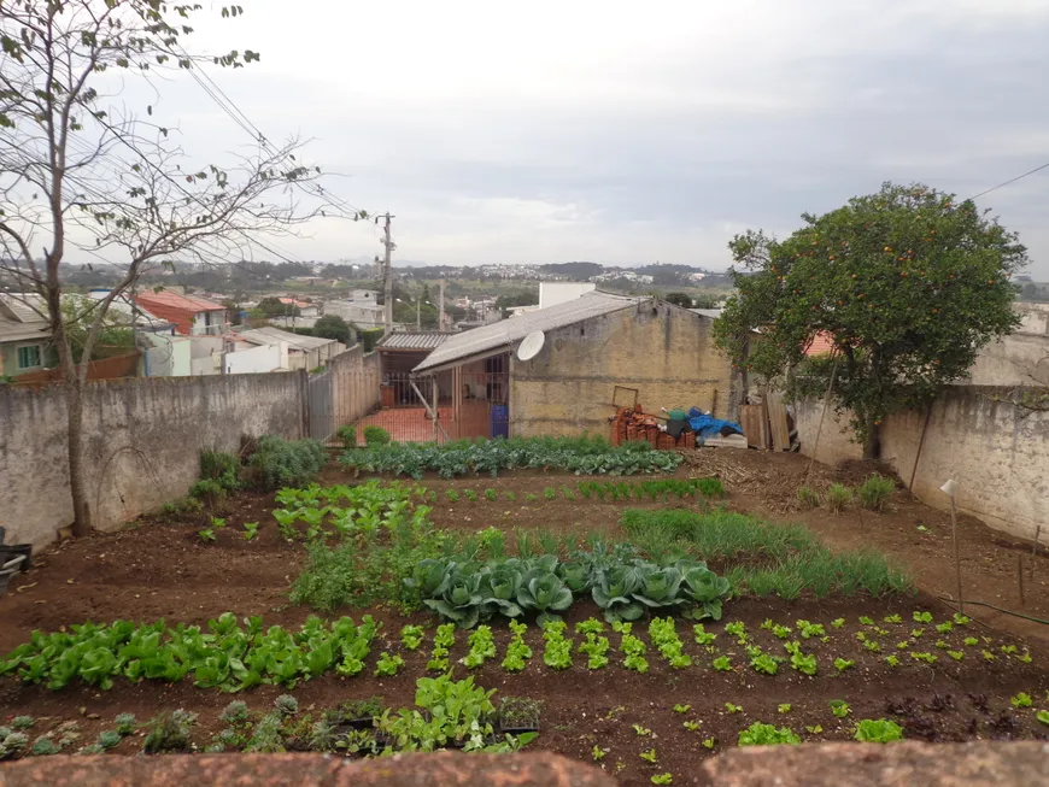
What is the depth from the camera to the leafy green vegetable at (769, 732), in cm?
400.4
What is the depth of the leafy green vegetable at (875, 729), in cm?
400.8
